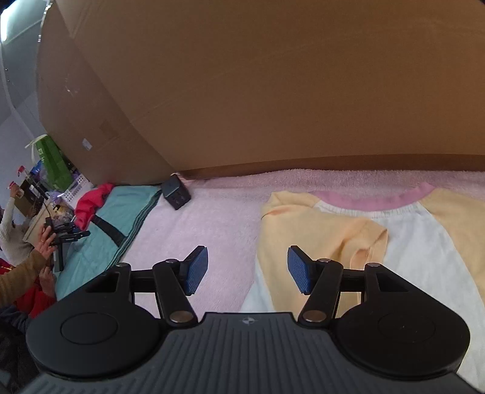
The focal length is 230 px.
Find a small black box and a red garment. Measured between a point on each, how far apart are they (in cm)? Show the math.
Small black box: at (175, 193), depth ≈ 39.6 cm
Red garment: at (93, 200), depth ≈ 74.3 cm
Gap in the image plane ≈ 47.9 cm
Depth gap = 74.3 − 39.6 = 34.7 cm
Total distance = √(gap in the image plane² + depth gap²) = √(47.9² + 34.7²) = 59.1 cm
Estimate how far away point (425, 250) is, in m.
0.144
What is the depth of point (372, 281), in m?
0.072
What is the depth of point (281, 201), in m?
0.276
